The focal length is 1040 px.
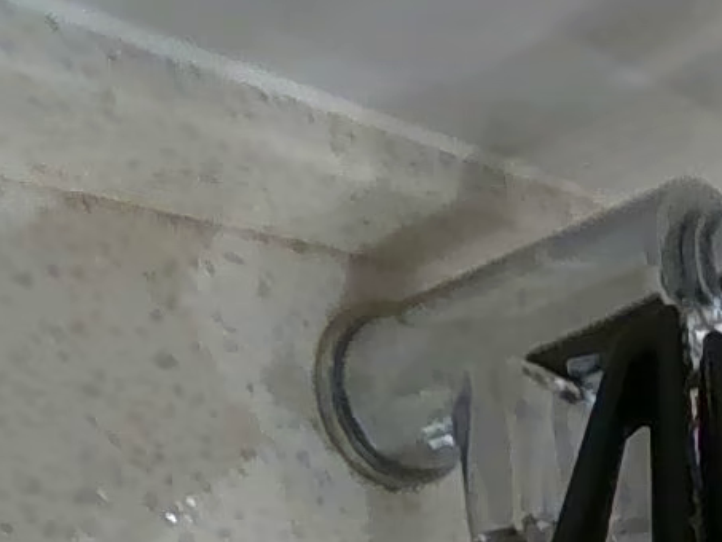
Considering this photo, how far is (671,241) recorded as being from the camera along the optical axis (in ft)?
0.727

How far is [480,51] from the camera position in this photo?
0.785 ft

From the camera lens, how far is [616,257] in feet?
0.759

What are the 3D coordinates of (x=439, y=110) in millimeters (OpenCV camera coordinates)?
(20, -39, 260)

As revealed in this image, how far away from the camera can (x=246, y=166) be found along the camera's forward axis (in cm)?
25.9

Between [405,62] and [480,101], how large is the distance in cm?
2.5

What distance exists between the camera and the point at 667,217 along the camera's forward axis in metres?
0.223

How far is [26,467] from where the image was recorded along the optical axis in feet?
0.726

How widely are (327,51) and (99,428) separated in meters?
0.094

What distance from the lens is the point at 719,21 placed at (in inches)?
9.21

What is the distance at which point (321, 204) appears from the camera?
276 mm

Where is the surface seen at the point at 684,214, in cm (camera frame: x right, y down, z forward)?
(7.2, -1.3, 22.3)

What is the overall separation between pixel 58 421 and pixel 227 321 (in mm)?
51

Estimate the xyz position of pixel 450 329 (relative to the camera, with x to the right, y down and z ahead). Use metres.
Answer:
(0.024, 0.015, 0.266)

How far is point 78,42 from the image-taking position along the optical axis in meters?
0.222

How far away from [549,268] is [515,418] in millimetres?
37

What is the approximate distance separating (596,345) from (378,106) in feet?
0.252

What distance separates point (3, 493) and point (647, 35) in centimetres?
16.8
